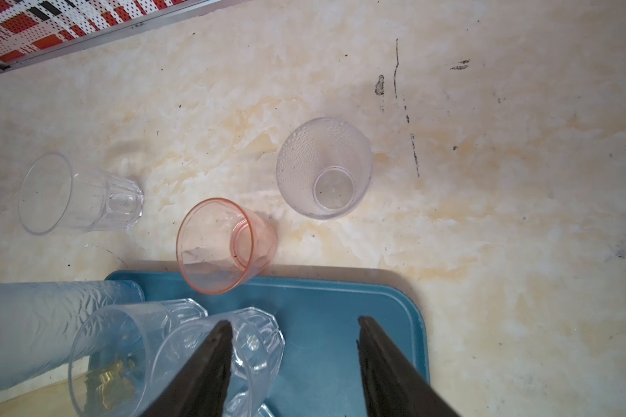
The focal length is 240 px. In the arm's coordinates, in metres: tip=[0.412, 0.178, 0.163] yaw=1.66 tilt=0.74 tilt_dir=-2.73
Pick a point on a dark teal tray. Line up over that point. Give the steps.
Dark teal tray: pixel (317, 309)
Spot straight below the gripper: (335, 296)
Offset right in the picture ~ -0.018 m
Offset up in the picture ~ -0.011 m
Picture right, in the arm's axes = (cos(yaw), sin(yaw)) = (cos(1.66), sin(1.66)) = (-0.089, 0.996)
Picture up, in the arm's axes = (-sin(yaw), cos(yaw)) = (-0.996, -0.089)
Move = offset right * picture right + offset up * picture up = -0.018 * (-0.089, 0.996) + (-0.011) * (-0.996, -0.089) = (0.013, -0.017) m
New position = tip + move = (0.412, 0.178) + (0.013, -0.017) = (0.425, 0.161) m
Distance to move = sqrt(0.013**2 + (-0.017)**2) = 0.021 m
Lined up before moving (within 0.02 m)? 0.021 >= 0.02, so no
